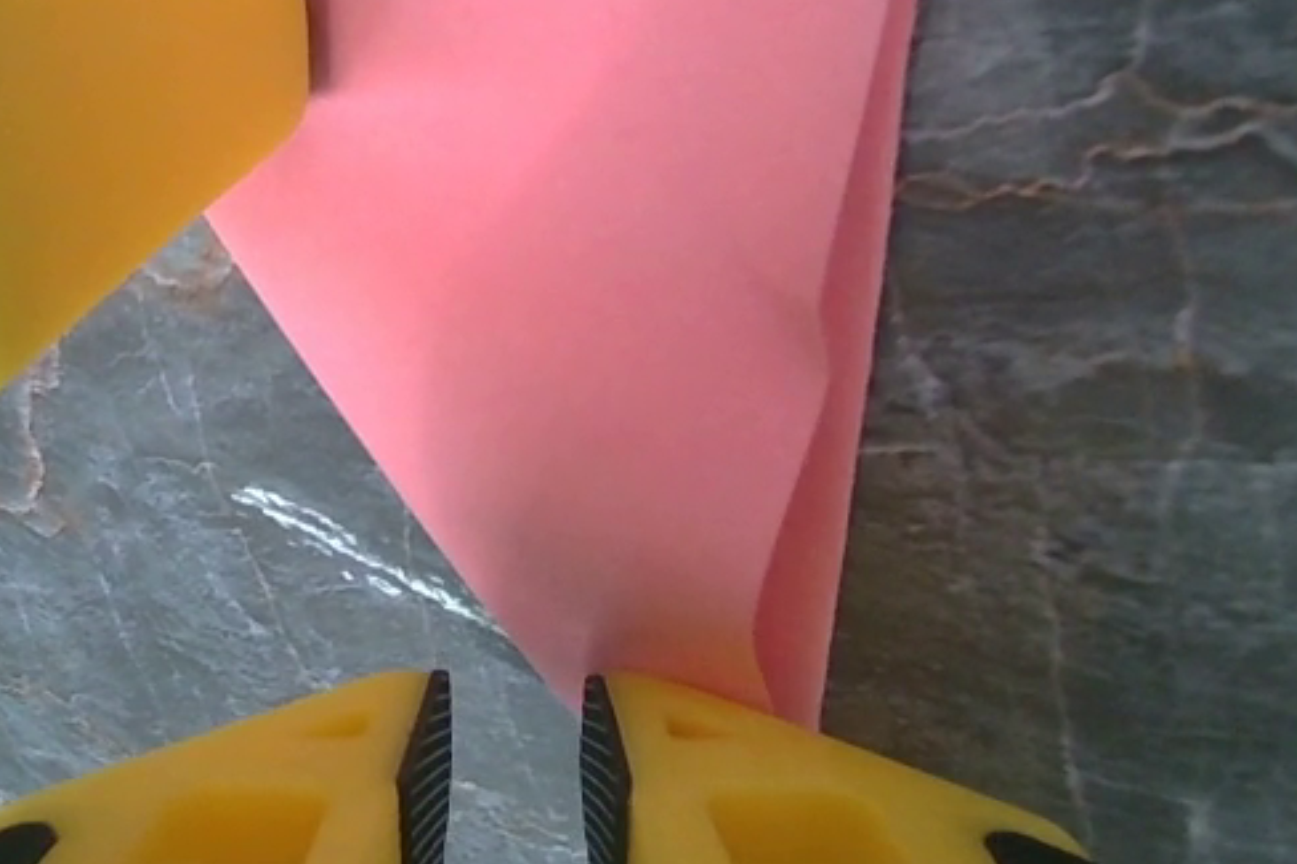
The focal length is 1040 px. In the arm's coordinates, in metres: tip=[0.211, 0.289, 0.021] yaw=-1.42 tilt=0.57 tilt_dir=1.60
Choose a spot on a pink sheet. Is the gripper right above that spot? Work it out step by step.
Pink sheet: at (564, 237)
Going straight down, the gripper lands at: (556, 676)
Gap right in the image ≈ 0.001 m
Gap up in the image ≈ 0.043 m
Image right, in the arm's axes = (cos(yaw), sin(yaw)) = (cos(-1.42), sin(-1.42)) = (0.150, -0.989)
Image up, in the arm's axes = (-sin(yaw), cos(yaw)) = (0.989, 0.150)
Move = gap right × image right + gap up × image up = 0.001 × (0.150, -0.989) + 0.043 × (0.989, 0.150) = (0.043, 0.005) m
Goal = tip + move = (0.211, 0.289) + (0.043, 0.005) = (0.254, 0.294) m
Length of the move = √(0.043² + 0.005²) = 0.043 m
Lined up (within 0.02 m)? 0.043 ≥ 0.02, so no
